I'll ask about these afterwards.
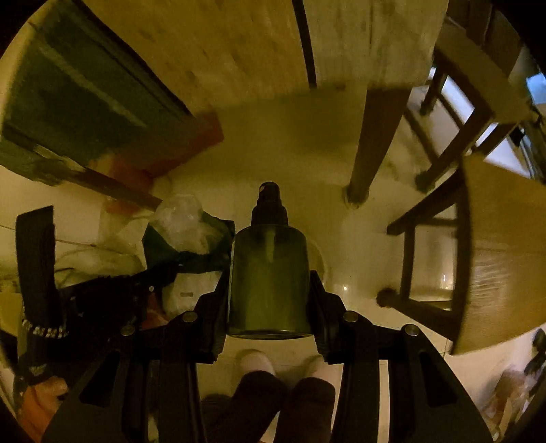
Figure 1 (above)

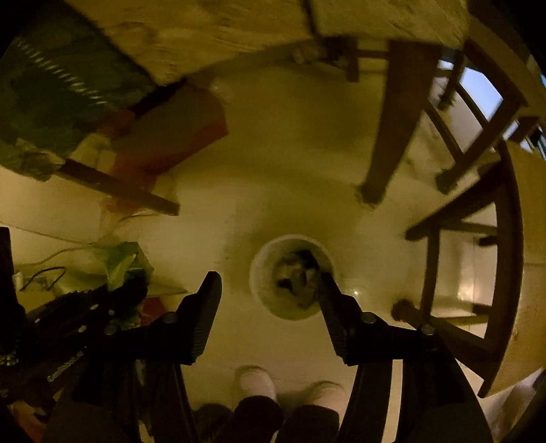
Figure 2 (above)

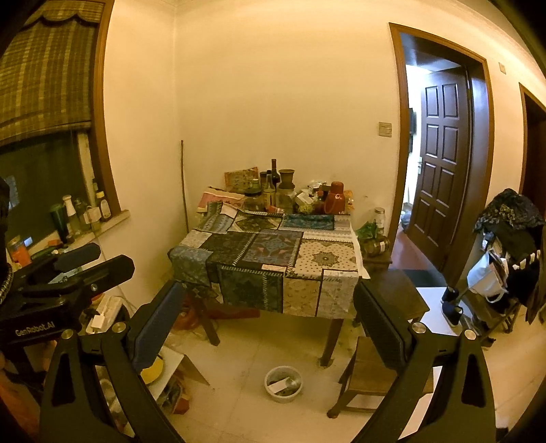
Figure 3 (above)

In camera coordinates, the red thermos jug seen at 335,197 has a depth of 938 mm.
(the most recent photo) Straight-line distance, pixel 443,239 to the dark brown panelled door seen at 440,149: 840 mm.
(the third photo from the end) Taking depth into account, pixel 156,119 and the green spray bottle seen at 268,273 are 224 mm apart.
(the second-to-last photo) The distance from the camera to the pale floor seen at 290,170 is 606 mm.
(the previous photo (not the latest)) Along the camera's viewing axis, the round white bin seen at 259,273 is 431 mm out.
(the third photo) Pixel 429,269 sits 1521 mm from the camera.
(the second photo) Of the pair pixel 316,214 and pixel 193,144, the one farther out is pixel 193,144.
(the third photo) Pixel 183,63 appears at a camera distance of 1036 mm.
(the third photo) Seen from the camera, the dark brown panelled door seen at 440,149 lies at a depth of 1358 mm.
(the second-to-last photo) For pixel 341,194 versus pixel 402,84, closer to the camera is pixel 402,84.
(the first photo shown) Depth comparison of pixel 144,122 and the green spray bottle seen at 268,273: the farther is pixel 144,122.
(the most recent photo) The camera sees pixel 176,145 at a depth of 1296 mm.
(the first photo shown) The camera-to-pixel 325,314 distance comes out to 79 mm.
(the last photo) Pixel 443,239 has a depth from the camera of 1434 mm.
